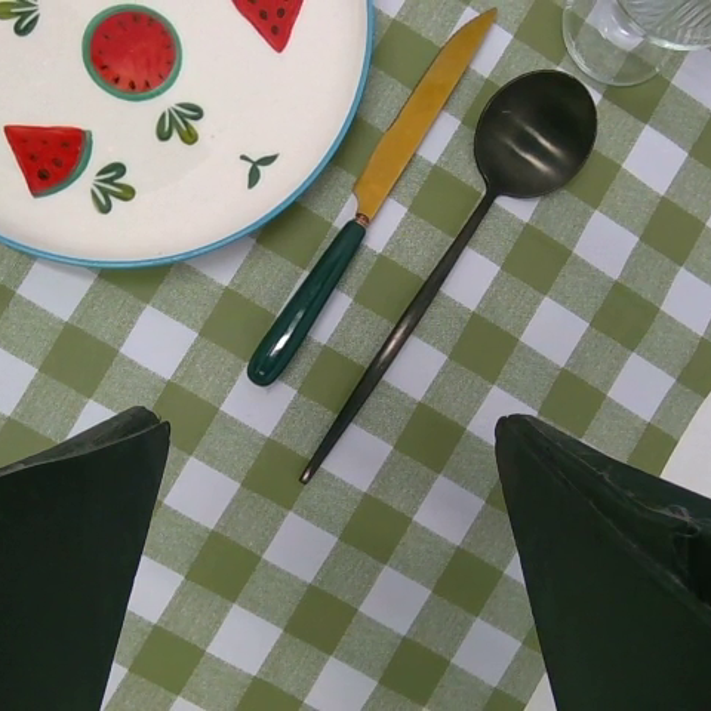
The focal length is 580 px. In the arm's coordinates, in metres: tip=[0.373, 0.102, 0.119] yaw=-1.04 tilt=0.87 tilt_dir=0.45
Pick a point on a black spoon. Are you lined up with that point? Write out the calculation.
Black spoon: pixel (535, 137)
Spot straight below the gripper: (309, 392)
Error right in the image ≈ 0.094 m
Error up in the image ≈ 0.108 m
Image right, in the arm's axes = (cos(yaw), sin(yaw)) = (cos(-1.04), sin(-1.04)) = (0.506, -0.862)
Image up, in the arm's axes = (-sin(yaw), cos(yaw)) = (0.862, 0.506)
Move = error right * image right + error up * image up = 0.094 * (0.506, -0.862) + 0.108 * (0.862, 0.506) = (0.141, -0.026) m
Target = tip + move = (0.373, 0.102) + (0.141, -0.026) = (0.514, 0.076) m
Distance to move = sqrt(0.141^2 + (-0.026)^2) = 0.143 m
Lined up (within 0.02 m)? 0.143 >= 0.02, so no
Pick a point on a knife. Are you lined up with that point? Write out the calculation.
Knife: pixel (399, 144)
Spot straight below the gripper: (309, 392)
Error right in the image ≈ 0.039 m
Error up in the image ≈ 0.109 m
Image right, in the arm's axes = (cos(yaw), sin(yaw)) = (cos(-1.04), sin(-1.04)) = (0.506, -0.862)
Image up, in the arm's axes = (-sin(yaw), cos(yaw)) = (0.862, 0.506)
Move = error right * image right + error up * image up = 0.039 * (0.506, -0.862) + 0.109 * (0.862, 0.506) = (0.114, 0.022) m
Target = tip + move = (0.373, 0.102) + (0.114, 0.022) = (0.487, 0.124) m
Distance to move = sqrt(0.114^2 + 0.022^2) = 0.116 m
Lined up (within 0.02 m)? 0.116 >= 0.02, so no
